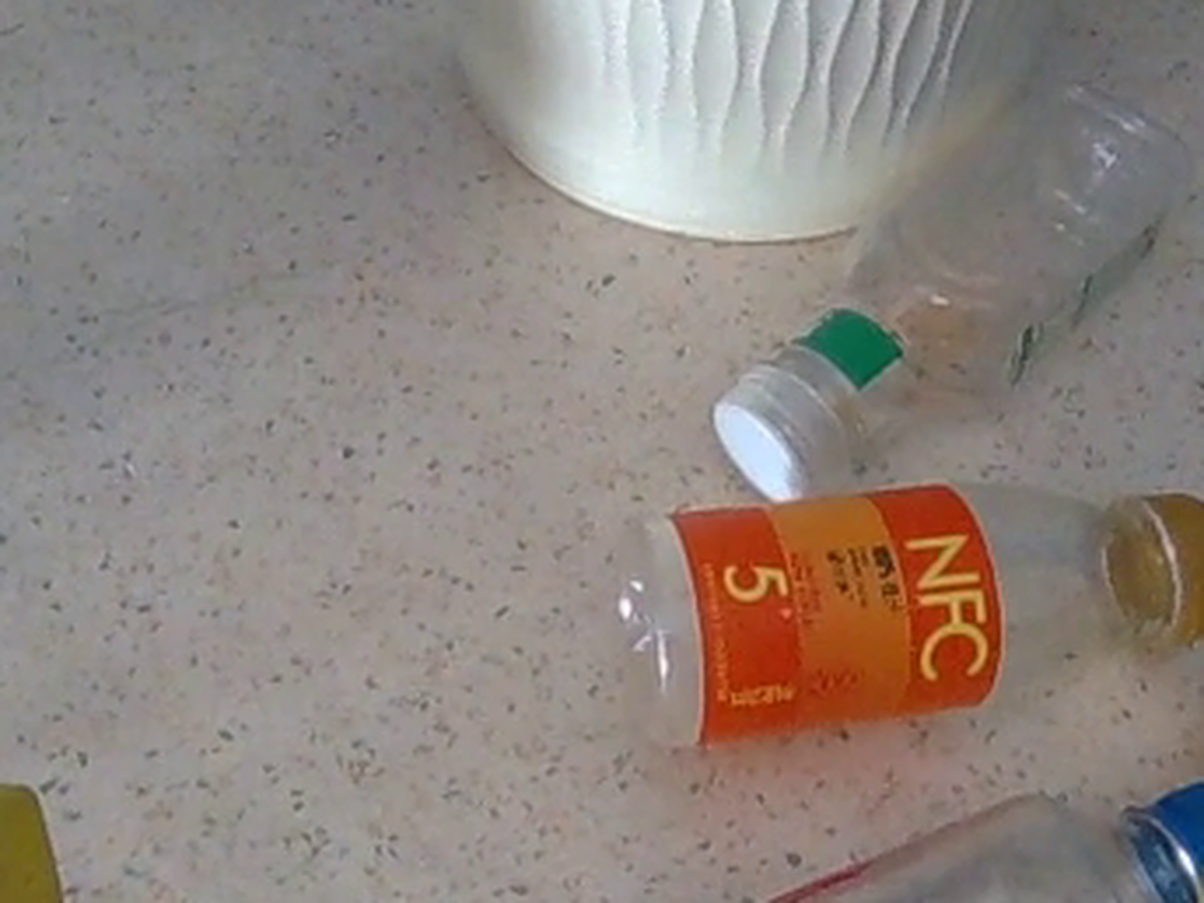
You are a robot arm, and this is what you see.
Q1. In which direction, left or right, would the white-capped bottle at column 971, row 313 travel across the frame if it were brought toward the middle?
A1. left

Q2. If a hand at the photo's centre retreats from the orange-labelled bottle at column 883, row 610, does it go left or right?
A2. left

